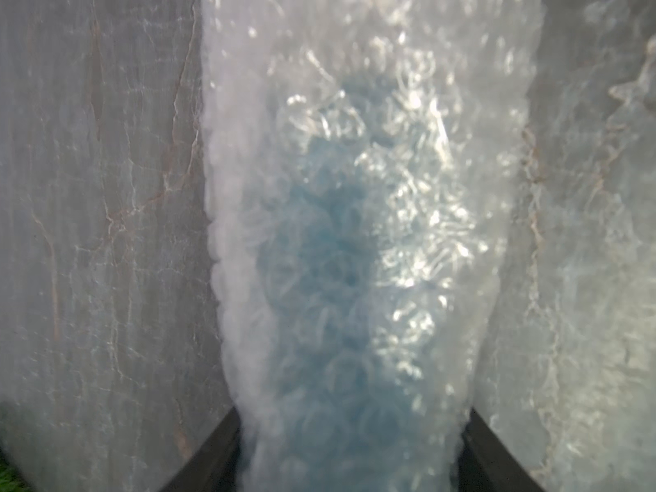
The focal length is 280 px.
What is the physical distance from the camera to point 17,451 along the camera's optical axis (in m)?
0.32

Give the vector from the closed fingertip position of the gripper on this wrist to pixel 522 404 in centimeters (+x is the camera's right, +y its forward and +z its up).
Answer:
(6.4, 0.0, -0.4)

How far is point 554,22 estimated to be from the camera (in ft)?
0.28

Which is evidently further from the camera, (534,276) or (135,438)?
(135,438)

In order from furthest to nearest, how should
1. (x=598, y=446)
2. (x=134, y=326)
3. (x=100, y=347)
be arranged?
1. (x=100, y=347)
2. (x=134, y=326)
3. (x=598, y=446)

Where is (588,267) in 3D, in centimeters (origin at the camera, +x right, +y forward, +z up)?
(8.5, 8.5, -0.7)

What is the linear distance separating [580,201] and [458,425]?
0.250 ft

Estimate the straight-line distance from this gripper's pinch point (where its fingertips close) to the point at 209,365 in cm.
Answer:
10.7

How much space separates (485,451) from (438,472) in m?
0.01

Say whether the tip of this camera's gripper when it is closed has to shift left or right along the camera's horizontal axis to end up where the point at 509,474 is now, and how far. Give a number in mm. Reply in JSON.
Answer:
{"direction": "right", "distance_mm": 34}

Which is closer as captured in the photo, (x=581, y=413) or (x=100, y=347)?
(x=581, y=413)

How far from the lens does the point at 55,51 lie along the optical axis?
221 millimetres

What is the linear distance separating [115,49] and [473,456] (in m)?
0.27

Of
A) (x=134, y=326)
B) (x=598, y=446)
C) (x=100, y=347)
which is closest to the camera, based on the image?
(x=598, y=446)

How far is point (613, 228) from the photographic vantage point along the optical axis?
0.266ft

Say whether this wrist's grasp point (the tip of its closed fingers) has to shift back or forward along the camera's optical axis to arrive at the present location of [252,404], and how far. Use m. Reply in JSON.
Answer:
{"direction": "back", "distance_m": 0.028}

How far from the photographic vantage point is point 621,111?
0.257ft

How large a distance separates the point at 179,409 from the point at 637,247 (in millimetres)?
239

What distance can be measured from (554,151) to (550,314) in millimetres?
52

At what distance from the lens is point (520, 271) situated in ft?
0.31

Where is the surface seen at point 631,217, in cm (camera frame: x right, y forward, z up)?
(9.4, 7.9, 0.8)

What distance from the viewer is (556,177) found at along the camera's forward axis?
87 millimetres

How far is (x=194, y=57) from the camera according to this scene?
0.514ft

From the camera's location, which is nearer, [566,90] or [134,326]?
[566,90]

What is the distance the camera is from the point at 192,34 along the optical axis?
0.512ft

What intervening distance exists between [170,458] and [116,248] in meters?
0.14

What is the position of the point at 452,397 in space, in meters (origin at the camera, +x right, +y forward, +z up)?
(0.045, 0.096, -0.050)
